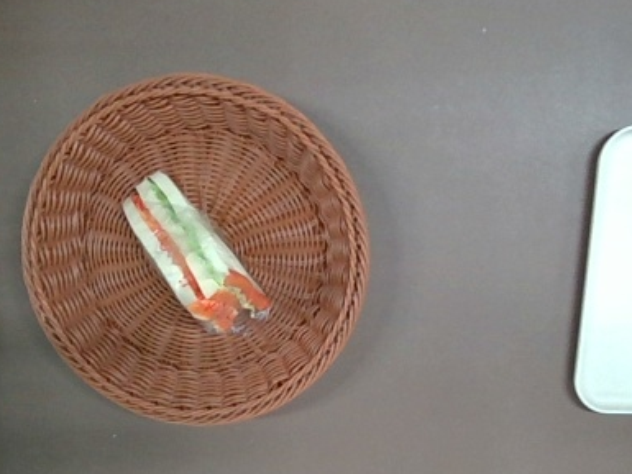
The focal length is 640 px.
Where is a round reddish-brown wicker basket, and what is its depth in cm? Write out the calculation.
Position in the image: (89, 337)
Edges: (195, 74), (195, 423)
Size in pixels = 423 - 74 = 349 px
Actual size ≈ 29.7 cm
Depth = focal length * actual size / size in pixels = 640 * 29.7 / 349 = 54.5 cm
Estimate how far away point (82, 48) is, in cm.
55.9
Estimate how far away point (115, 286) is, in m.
0.585
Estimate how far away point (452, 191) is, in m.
0.579
